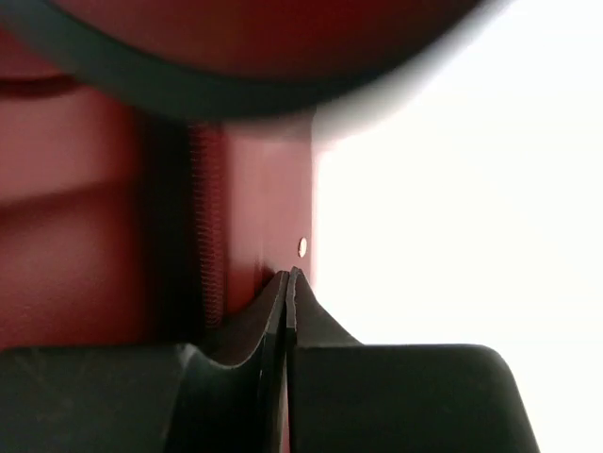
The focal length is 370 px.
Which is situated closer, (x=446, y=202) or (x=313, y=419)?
(x=313, y=419)

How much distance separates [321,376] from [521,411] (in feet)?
0.06

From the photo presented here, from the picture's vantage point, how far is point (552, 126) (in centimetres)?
17.4

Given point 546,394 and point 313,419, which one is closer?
point 313,419

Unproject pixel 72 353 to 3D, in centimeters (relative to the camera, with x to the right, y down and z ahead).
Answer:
(-2.1, 1.1, 3.3)

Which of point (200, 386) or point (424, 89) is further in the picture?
point (424, 89)

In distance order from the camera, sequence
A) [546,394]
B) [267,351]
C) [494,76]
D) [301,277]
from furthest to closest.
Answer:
[546,394] > [494,76] > [301,277] > [267,351]

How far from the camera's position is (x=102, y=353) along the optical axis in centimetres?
3.3

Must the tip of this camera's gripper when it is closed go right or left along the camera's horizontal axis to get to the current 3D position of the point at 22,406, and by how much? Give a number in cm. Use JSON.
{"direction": "left", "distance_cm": 1.8}

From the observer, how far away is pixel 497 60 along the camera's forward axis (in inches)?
6.64

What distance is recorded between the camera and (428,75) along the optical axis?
0.594 feet

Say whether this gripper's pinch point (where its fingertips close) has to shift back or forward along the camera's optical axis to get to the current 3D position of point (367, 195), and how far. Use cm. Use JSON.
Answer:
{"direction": "forward", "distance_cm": 6.1}

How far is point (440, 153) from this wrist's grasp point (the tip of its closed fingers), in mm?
105

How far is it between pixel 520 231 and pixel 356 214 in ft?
0.29

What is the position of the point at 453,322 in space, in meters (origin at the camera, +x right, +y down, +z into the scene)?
(0.092, 0.057, 0.226)

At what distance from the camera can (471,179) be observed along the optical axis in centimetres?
19.2

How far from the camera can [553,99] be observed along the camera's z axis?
6.66 inches

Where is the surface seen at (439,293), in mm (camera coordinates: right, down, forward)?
(81, 39, 222)

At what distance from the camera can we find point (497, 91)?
174 millimetres

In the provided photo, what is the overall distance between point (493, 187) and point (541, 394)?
0.14 m

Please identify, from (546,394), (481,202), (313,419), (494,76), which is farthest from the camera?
(546,394)

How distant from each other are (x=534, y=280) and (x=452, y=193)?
0.227 feet

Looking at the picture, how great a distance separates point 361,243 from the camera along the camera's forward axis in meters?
0.22

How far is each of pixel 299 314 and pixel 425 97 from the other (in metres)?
0.14

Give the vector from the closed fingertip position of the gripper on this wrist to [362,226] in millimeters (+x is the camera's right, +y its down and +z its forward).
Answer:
(40, -21, 69)

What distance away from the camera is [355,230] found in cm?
22.0
